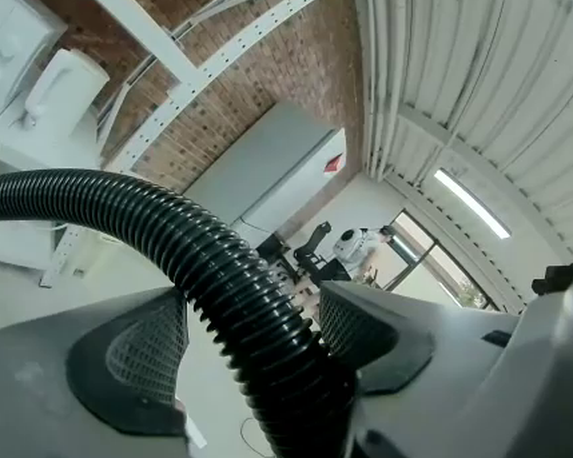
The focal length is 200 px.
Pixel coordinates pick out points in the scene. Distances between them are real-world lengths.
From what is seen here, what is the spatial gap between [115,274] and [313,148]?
133.6 centimetres

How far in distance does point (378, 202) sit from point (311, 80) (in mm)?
3166

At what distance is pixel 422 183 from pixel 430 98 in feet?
6.368

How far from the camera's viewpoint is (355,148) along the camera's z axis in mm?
3087

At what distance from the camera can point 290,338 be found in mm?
97

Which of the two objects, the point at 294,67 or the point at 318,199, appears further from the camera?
the point at 318,199

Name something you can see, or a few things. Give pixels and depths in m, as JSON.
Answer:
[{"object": "hose", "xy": [223, 273], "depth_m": 0.092}]

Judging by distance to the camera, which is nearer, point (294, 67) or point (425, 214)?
point (294, 67)

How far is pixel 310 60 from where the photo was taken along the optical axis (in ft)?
4.106

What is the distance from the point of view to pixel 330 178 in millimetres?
1559

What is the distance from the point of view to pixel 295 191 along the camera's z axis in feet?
4.448

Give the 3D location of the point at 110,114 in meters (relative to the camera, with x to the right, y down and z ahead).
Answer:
(-0.743, -0.461, 0.566)

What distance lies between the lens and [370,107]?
2.163 meters

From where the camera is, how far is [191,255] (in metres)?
0.089

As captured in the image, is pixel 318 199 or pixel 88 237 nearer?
pixel 88 237

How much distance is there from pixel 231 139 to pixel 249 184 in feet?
1.484

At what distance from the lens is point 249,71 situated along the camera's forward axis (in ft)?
3.386

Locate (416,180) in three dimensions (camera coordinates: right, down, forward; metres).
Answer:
(2.460, -0.806, 3.491)
